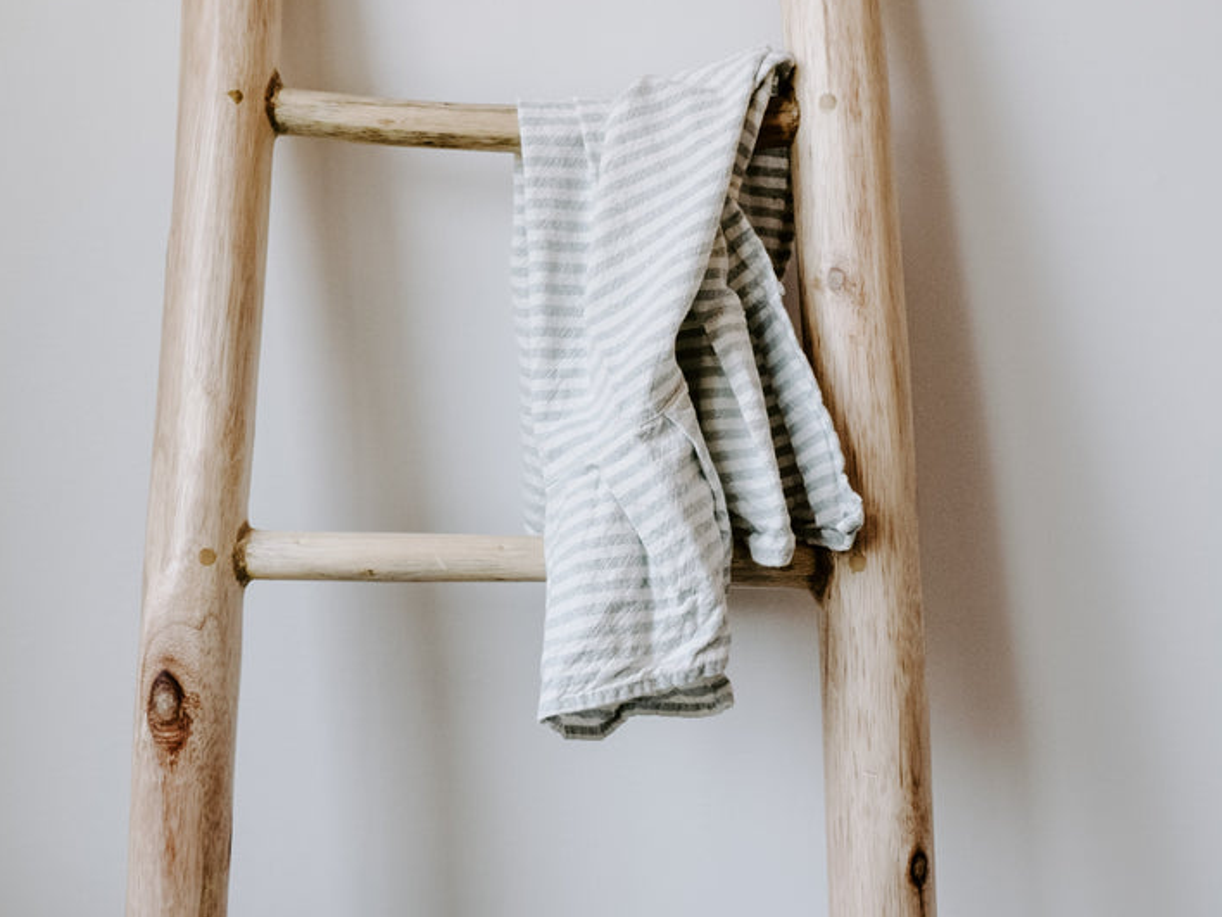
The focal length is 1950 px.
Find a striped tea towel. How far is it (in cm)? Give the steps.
Position in the image: (663, 387)
Endpoints: (653, 714), (668, 76)
Size in the image = sqrt((668 - 653)^2 + (714 - 76)^2) = 638 px
True size: about 38.8 cm
Distance from the camera = focal length * true size / size in the image = 1950 * 38.8 / 638 = 118.6 cm
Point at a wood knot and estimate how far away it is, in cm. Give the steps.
Position in the image: (168, 714)
Endpoints: (163, 670), (173, 757)
Size in the image = sqrt((173 - 163)^2 + (757 - 670)^2) = 88 px
True size: about 5.3 cm
Distance from the camera = focal length * true size / size in the image = 1950 * 5.3 / 88 = 117.4 cm
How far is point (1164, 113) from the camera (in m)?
1.362
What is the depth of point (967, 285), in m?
1.353
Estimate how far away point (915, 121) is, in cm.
135.0
